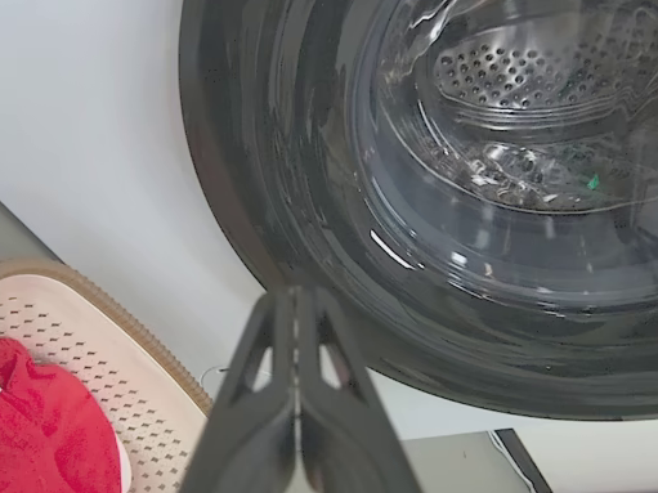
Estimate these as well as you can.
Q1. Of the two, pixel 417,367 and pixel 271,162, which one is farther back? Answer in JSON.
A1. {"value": "pixel 417,367"}

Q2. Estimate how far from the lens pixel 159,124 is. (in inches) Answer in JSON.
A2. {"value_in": 17.0}

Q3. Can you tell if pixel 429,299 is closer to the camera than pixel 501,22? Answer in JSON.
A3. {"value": false}

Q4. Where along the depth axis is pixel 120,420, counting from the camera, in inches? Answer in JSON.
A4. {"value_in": 20.9}

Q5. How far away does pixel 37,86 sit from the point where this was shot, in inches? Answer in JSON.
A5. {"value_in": 16.9}

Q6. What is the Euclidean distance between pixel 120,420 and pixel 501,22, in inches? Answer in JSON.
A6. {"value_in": 16.9}

